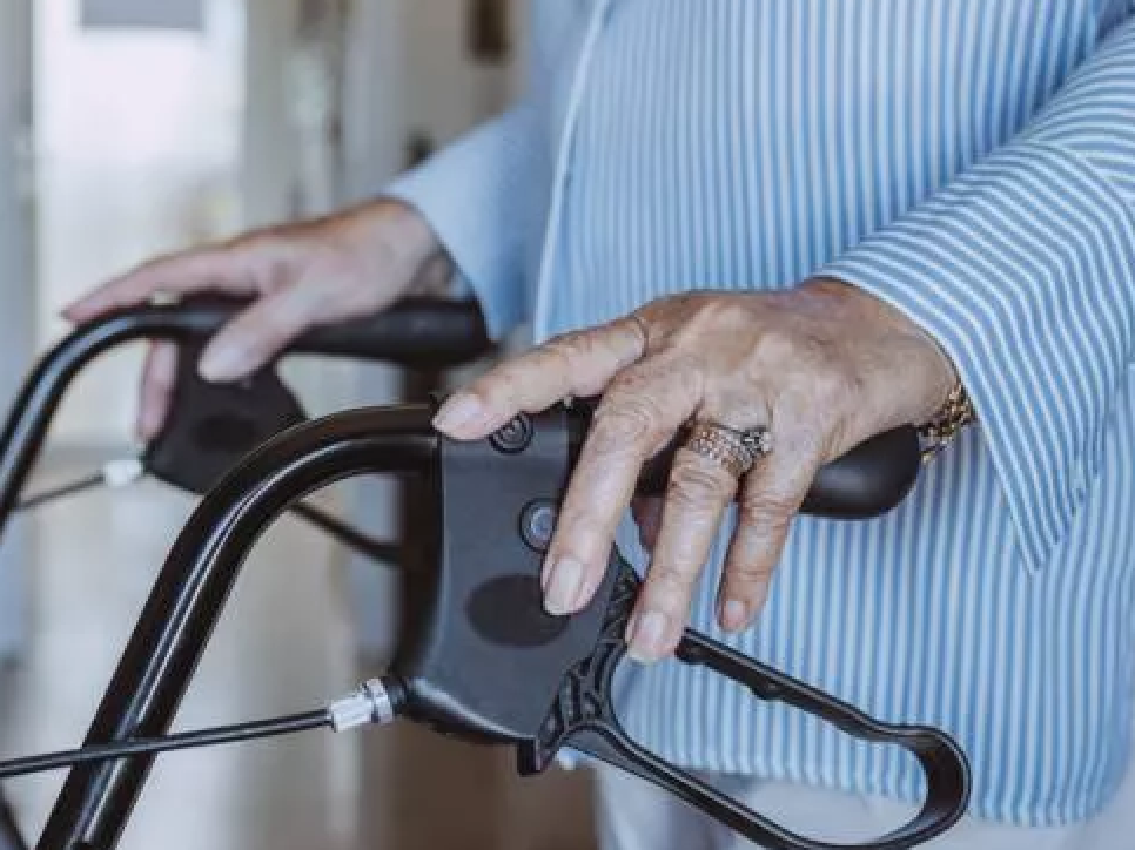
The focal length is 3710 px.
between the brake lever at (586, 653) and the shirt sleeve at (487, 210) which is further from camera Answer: shirt sleeve
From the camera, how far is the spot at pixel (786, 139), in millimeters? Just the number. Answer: 1743
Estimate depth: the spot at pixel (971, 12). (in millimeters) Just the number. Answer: 1698
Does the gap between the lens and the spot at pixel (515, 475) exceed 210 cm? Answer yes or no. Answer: no
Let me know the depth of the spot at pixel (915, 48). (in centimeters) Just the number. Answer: 170.8
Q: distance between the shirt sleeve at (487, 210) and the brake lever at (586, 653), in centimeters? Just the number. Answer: 73.1
